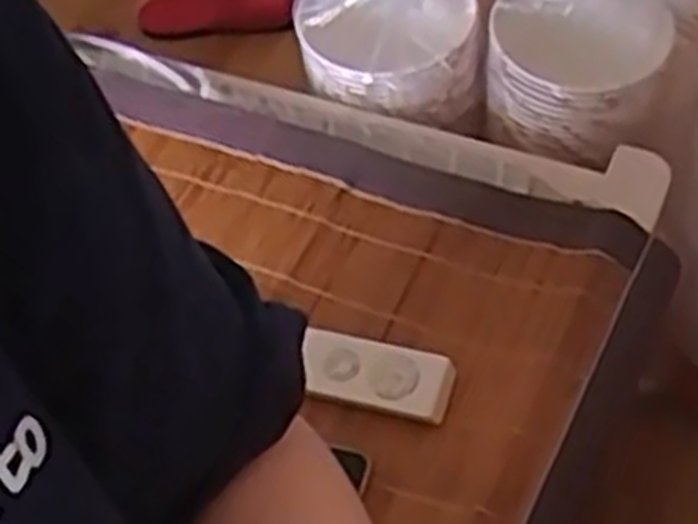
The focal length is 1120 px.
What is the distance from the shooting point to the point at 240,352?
386mm

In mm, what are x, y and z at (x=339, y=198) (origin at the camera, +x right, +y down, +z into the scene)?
(-8, -51, 913)

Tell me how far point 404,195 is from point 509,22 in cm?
21.7

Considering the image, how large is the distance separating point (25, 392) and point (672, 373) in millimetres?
970

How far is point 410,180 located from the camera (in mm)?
914

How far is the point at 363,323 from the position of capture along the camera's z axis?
85.7 centimetres

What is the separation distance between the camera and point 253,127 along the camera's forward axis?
3.177 ft

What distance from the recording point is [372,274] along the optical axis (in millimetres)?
878

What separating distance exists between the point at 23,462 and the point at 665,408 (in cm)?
96.6

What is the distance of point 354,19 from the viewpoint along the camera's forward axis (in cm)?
102.5

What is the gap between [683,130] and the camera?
958mm

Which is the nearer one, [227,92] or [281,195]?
[281,195]

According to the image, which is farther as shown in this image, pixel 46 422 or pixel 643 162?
pixel 643 162

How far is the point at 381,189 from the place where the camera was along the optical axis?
0.917 m

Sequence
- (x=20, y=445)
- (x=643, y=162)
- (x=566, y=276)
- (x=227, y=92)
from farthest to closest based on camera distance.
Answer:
(x=227, y=92)
(x=643, y=162)
(x=566, y=276)
(x=20, y=445)

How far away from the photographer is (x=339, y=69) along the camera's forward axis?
101.8cm

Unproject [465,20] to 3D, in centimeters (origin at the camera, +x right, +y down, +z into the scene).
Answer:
(10.6, -21.9, 102.0)

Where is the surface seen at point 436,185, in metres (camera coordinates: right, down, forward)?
(0.071, -0.062, 0.908)

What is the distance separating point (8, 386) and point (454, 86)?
2.616ft

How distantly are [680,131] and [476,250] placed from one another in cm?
24.1

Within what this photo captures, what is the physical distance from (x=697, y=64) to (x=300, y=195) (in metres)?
0.369

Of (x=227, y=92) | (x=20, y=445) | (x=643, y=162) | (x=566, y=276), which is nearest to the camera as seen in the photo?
(x=20, y=445)

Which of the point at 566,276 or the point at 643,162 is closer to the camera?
the point at 566,276
